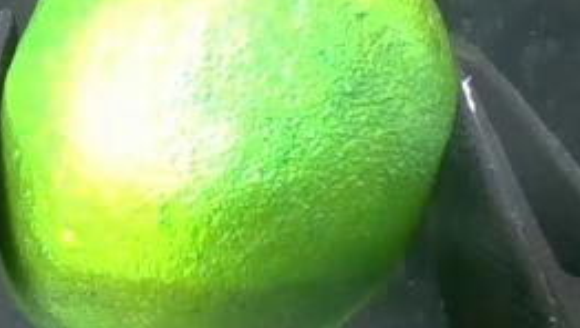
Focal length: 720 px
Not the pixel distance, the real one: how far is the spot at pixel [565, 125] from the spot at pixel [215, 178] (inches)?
Roughly 3 inches.
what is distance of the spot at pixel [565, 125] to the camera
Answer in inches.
Around 6 inches.
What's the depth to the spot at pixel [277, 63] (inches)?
I'd estimate 3 inches.
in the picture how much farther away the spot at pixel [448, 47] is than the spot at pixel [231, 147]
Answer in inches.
1 inch farther.
